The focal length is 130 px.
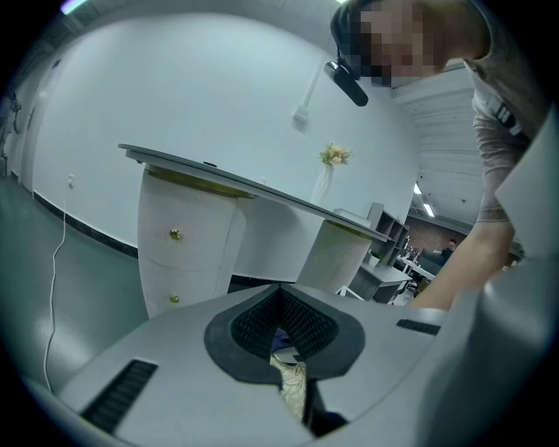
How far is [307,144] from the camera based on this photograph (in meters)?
0.834

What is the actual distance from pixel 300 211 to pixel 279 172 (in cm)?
31.5

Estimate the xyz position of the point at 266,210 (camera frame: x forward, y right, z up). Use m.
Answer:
(0.879, -0.082, 0.081)

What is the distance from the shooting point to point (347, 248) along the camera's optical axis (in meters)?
0.571

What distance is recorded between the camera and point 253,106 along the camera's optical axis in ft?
2.187

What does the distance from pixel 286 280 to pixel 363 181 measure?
1.144 metres

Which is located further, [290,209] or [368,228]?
[290,209]

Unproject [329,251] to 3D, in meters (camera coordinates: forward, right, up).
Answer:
(0.612, 0.246, -0.137)

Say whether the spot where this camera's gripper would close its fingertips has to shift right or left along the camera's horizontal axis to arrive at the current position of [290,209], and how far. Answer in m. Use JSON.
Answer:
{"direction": "right", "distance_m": 0.072}

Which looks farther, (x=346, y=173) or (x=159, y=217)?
(x=346, y=173)

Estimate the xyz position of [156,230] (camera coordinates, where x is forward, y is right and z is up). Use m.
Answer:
(0.254, -0.297, -0.017)

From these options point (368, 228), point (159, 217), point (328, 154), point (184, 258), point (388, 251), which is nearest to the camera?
point (159, 217)

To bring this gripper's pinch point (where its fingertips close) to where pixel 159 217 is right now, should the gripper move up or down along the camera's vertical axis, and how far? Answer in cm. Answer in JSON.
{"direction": "up", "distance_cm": 6.5}

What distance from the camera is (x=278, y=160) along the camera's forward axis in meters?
0.811

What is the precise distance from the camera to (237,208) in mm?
359

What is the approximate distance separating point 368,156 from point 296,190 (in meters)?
0.806

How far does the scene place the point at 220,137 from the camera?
672mm

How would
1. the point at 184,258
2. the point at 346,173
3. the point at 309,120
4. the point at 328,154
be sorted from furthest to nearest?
the point at 346,173, the point at 309,120, the point at 328,154, the point at 184,258

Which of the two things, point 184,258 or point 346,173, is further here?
point 346,173

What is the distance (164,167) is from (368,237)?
0.750 metres

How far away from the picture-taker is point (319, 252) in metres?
0.658

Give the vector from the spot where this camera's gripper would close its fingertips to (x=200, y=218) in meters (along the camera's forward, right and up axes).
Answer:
(0.182, -0.197, 0.064)

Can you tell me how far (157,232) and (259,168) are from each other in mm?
677

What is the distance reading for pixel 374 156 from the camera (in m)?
1.034

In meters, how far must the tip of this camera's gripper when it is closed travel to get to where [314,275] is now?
0.620

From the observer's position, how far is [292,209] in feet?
3.037

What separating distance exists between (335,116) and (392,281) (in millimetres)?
1518
